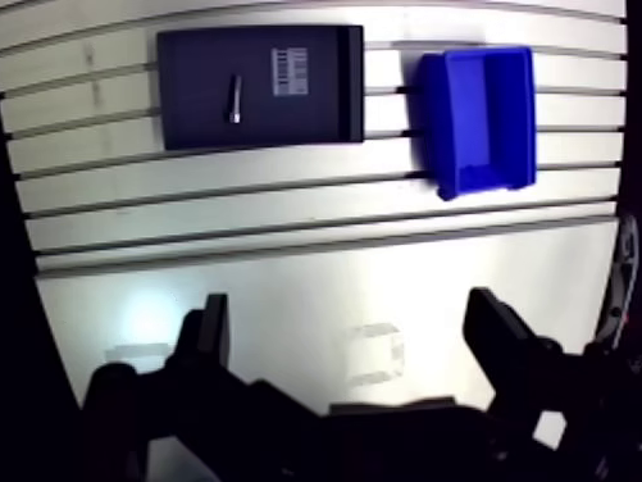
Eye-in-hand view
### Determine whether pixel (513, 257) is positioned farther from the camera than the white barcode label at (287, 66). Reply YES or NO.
YES

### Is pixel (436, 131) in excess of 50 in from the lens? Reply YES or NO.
NO

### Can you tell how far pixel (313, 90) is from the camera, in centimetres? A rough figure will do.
Looks like 51 cm.

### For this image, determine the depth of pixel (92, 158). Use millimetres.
502 mm from the camera.

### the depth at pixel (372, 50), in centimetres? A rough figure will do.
It's roughly 50 cm from the lens.

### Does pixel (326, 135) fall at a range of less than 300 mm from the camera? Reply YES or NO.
NO

